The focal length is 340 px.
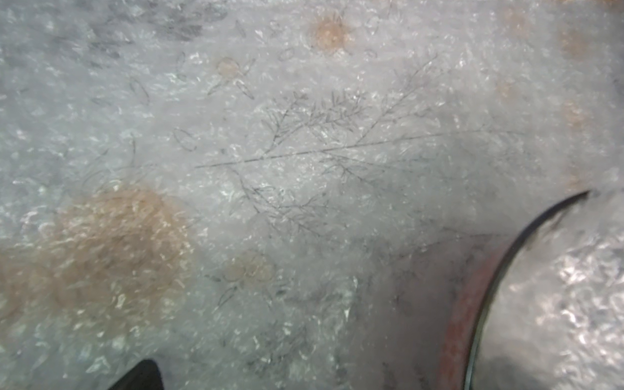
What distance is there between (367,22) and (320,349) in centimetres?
13.3

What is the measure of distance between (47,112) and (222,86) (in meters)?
0.061

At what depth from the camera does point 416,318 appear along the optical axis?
13.1 cm

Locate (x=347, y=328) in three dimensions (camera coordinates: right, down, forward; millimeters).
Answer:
(13, 45, 125)

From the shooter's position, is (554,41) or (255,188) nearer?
(255,188)

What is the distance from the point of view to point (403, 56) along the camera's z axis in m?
0.155

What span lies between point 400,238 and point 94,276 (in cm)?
11.0

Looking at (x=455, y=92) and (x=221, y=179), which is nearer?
(x=221, y=179)

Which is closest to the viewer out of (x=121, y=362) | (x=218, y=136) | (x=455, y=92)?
(x=121, y=362)

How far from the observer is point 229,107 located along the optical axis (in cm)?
13.5

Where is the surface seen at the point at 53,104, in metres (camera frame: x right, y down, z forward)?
(-0.093, -0.031, 0.123)

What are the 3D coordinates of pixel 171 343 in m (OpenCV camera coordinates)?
(-0.046, 0.045, 0.114)

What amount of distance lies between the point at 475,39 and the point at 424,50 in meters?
0.030

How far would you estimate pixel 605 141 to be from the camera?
16.7 centimetres

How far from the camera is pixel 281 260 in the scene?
0.126m

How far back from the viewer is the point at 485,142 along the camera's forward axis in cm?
15.4

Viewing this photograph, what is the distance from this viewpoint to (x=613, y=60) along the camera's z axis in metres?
0.181

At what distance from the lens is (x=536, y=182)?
0.154 metres

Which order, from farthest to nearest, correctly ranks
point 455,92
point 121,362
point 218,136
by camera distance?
point 455,92
point 218,136
point 121,362

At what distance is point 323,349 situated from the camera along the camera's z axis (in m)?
0.122

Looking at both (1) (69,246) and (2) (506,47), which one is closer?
(1) (69,246)

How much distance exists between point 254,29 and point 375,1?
2.39 inches

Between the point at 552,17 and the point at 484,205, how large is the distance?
11.6 cm
